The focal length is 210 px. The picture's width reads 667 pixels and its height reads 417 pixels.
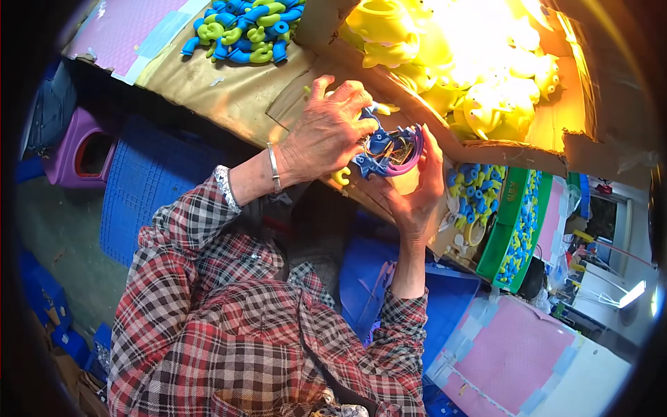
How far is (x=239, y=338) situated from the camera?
16.9cm

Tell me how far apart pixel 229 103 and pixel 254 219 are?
1.009 feet

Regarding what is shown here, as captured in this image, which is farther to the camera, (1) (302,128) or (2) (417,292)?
(2) (417,292)

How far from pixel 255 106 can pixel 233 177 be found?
4.88 inches

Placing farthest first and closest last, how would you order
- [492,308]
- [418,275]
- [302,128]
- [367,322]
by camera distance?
1. [492,308]
2. [367,322]
3. [418,275]
4. [302,128]

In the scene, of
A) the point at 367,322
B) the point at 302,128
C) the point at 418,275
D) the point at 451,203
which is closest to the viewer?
the point at 302,128

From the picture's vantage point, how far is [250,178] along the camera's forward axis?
0.744ft

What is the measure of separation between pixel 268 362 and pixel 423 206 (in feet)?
0.87

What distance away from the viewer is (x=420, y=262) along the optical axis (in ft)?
1.10

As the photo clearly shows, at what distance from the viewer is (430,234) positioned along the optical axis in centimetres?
45.3

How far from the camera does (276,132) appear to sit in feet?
0.96

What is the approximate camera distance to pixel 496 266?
0.51 meters

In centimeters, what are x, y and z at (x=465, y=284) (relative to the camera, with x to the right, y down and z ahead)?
(53.2, 29.0, 76.2)

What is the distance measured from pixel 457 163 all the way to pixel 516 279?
2.032ft

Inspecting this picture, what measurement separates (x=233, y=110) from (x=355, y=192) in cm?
24.0

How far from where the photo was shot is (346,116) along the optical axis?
0.22m

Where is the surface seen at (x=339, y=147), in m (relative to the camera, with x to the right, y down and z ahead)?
(-0.001, -0.076, 0.230)

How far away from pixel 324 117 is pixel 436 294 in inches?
33.92

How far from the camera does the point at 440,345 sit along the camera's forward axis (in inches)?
28.09

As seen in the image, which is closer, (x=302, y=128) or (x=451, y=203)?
(x=302, y=128)

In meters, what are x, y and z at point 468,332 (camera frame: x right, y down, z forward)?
(0.583, 0.533, 0.734)

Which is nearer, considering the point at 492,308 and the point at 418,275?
the point at 418,275

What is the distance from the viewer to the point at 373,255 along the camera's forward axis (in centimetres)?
65.0
